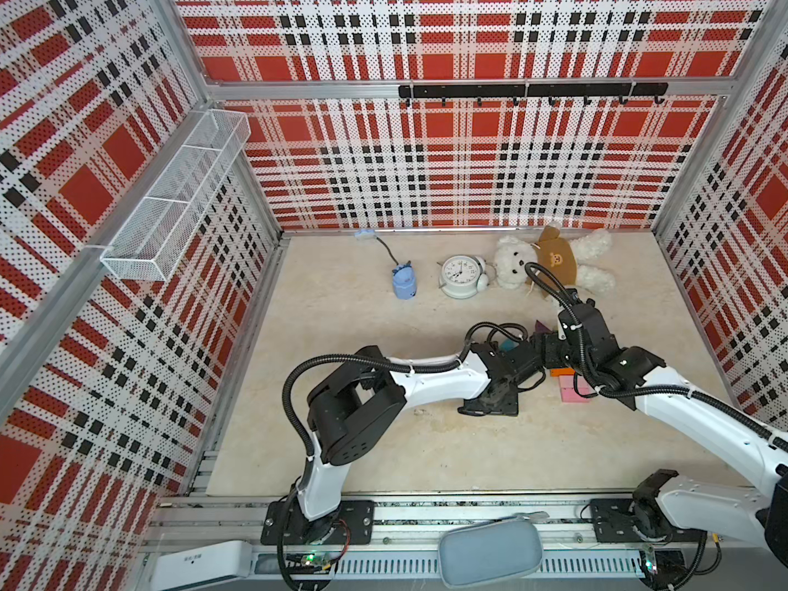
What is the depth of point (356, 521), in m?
0.745
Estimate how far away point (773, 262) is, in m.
0.837
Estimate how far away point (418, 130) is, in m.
1.022
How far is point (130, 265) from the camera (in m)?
0.675
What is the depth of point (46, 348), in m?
0.534
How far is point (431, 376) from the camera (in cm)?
54.5
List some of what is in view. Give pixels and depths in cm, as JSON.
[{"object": "white wire basket shelf", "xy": [150, 245], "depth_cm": 69.3}, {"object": "black hook rail", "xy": [623, 90], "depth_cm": 90.5}, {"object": "white alarm clock", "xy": [462, 276], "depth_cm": 107.2}, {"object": "white box device", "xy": [208, 563], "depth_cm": 65.6}, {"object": "grey pouch", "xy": [476, 553], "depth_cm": 69.2}]
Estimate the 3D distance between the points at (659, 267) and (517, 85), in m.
0.658
